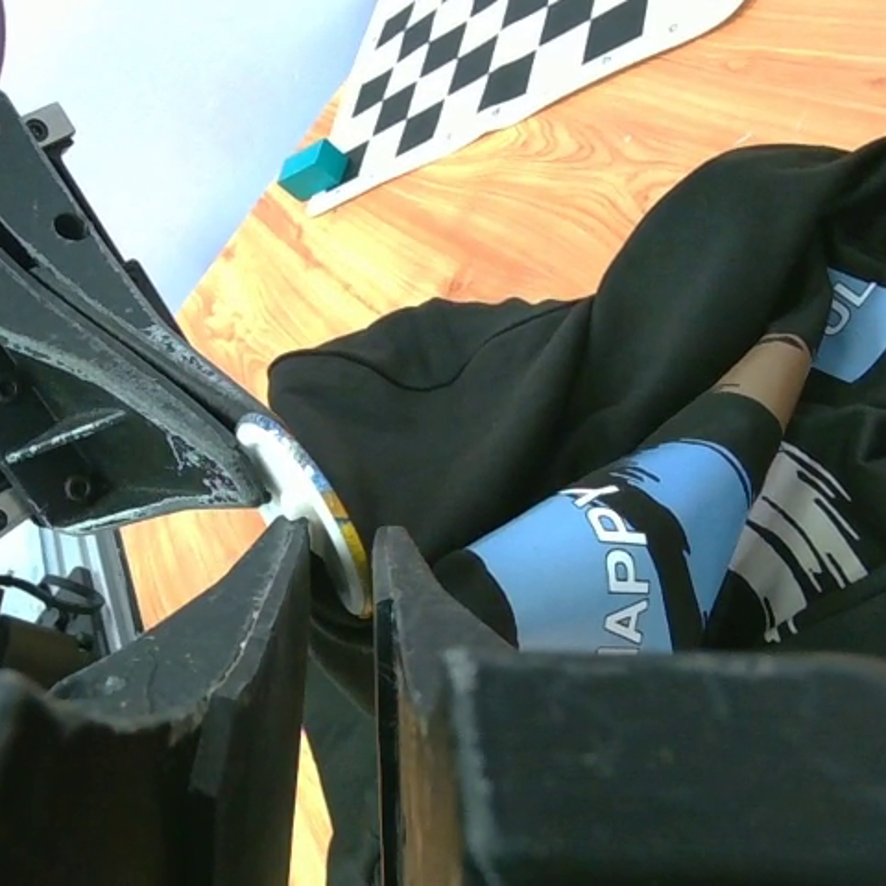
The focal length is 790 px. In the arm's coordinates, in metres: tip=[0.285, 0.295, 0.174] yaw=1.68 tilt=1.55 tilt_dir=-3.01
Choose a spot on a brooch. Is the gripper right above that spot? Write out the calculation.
Brooch: at (307, 502)
Where the gripper would land: (711, 735)
Gap right in the picture ≈ 0.000 m
Gap up in the picture ≈ 0.002 m
Picture right, in the arm's axes = (cos(yaw), sin(yaw)) = (cos(1.68), sin(1.68)) = (-0.109, 0.994)
Picture up, in the arm's axes = (-sin(yaw), cos(yaw)) = (-0.994, -0.109)
Move = gap right × picture right + gap up × picture up = 0.000 × (-0.109, 0.994) + 0.002 × (-0.994, -0.109) = (-0.002, 0.000) m
New position = tip + move = (0.285, 0.295) + (-0.002, 0.000) = (0.283, 0.295) m
Length of the move = √((-0.002)² + 0.000²) = 0.002 m
Lined up (within 0.02 m)? 0.002 < 0.02, so yes
